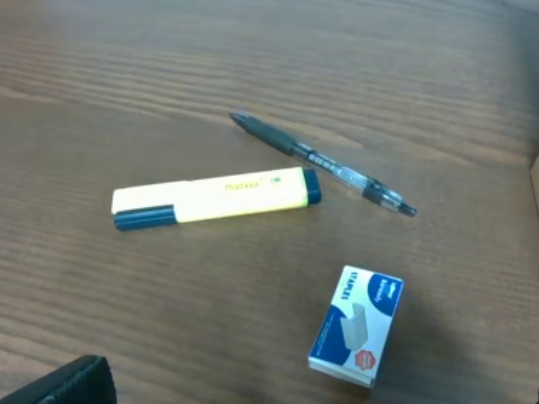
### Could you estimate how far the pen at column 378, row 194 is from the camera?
27.7 centimeters

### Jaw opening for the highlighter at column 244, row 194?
2.3 centimeters

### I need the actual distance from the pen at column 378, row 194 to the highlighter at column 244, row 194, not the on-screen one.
7.9 centimeters

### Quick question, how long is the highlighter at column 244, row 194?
11.6 centimeters

